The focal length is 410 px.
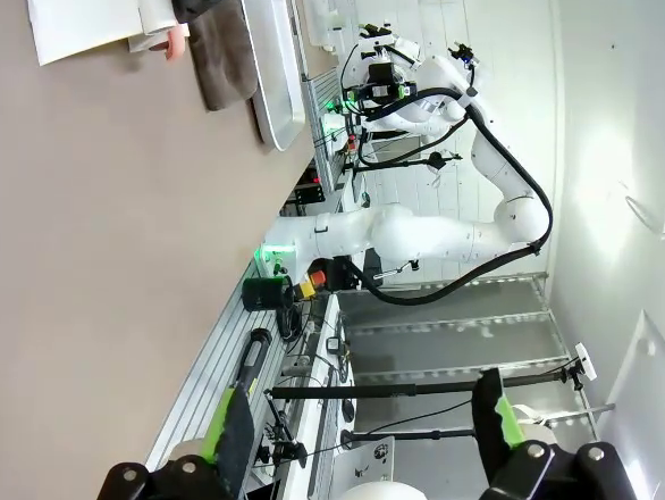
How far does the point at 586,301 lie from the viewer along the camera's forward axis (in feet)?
10.020

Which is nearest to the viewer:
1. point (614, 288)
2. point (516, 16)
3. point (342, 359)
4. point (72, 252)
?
point (72, 252)

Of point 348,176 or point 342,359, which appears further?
point 348,176

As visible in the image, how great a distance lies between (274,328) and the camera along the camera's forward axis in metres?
1.093

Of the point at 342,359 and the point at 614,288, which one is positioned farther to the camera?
the point at 614,288

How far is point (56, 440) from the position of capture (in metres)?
0.226

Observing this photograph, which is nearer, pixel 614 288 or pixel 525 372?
pixel 614 288

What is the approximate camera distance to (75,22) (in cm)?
23.1

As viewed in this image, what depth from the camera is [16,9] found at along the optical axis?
0.640 feet

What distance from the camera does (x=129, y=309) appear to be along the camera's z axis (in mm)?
338

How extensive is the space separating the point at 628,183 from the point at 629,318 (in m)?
0.919

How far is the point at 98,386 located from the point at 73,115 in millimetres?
220

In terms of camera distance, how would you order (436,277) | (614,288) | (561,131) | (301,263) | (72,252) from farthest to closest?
(436,277)
(561,131)
(614,288)
(301,263)
(72,252)

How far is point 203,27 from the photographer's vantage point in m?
0.465

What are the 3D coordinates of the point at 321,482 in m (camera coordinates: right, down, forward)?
(-0.028, 0.634, 1.005)

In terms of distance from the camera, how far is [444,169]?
11.882 ft

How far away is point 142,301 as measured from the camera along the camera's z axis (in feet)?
1.174

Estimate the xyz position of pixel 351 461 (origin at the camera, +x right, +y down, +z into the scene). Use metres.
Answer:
(0.059, 0.650, 1.154)

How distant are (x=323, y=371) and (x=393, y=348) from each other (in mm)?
2636

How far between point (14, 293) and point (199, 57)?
0.380m

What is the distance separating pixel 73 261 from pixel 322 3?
2.081 metres

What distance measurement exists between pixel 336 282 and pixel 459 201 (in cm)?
270.7

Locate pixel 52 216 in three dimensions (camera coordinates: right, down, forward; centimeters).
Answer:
(-20.5, -2.5, 25.3)
